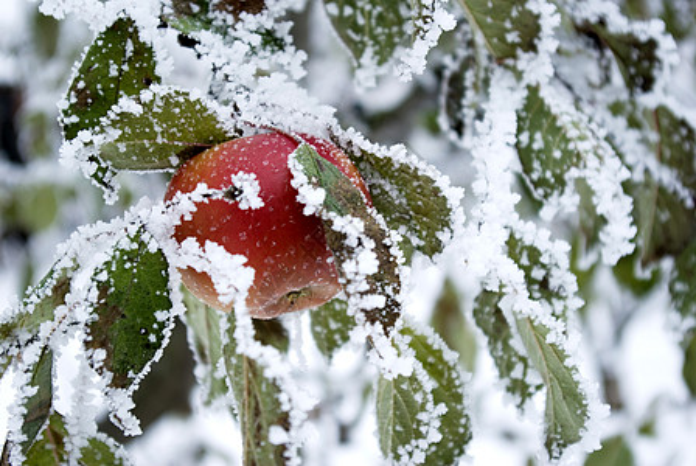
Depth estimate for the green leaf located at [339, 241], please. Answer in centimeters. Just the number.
35.2
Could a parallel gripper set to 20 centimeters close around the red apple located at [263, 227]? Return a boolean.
True
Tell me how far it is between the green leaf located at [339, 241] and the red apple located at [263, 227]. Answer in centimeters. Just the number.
3.4
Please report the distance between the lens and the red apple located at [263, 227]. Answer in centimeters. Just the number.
37.3
